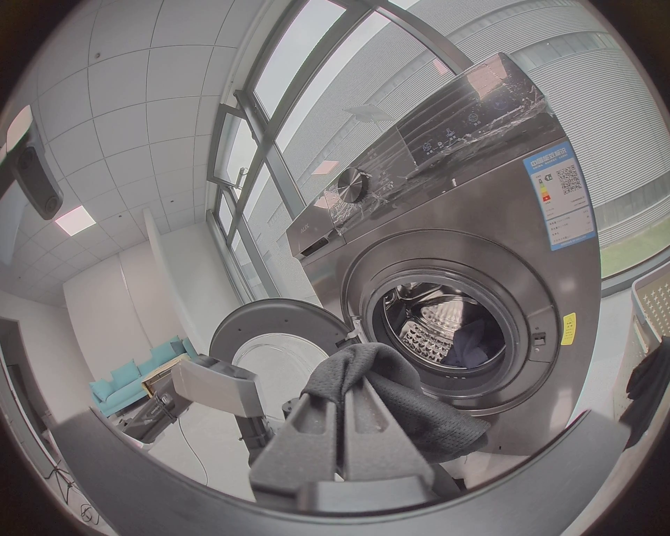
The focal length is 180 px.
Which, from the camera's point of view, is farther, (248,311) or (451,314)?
(451,314)

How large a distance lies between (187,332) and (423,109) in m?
3.50

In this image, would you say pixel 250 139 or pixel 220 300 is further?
pixel 220 300

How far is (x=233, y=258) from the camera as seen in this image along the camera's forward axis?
3491mm

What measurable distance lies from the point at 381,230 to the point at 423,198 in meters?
0.09

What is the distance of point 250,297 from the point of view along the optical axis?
3.44 metres

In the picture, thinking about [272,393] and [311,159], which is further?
[311,159]

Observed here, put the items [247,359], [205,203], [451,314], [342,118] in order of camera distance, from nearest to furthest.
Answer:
[247,359] < [451,314] < [342,118] < [205,203]

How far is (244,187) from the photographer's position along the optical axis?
215.1 centimetres

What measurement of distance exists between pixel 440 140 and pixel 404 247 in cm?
16.7

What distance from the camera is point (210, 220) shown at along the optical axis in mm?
3363

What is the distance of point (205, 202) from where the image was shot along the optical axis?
119.77 inches

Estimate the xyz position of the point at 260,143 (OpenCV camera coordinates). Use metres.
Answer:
(-0.729, -1.205, 1.478)

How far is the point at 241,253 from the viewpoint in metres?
3.18

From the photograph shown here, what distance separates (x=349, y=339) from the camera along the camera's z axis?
44.0 cm

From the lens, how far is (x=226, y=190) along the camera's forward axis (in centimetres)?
263.6

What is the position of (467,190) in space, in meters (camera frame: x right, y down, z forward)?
(0.159, -0.093, 0.179)

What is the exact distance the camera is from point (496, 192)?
156 mm

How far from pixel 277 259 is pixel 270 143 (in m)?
1.39

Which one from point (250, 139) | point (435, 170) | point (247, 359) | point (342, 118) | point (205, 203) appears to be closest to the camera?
point (435, 170)

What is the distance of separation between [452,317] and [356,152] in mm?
1112

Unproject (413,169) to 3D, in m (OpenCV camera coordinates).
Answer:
(0.102, -0.128, 0.208)

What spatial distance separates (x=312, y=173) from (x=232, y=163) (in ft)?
5.62
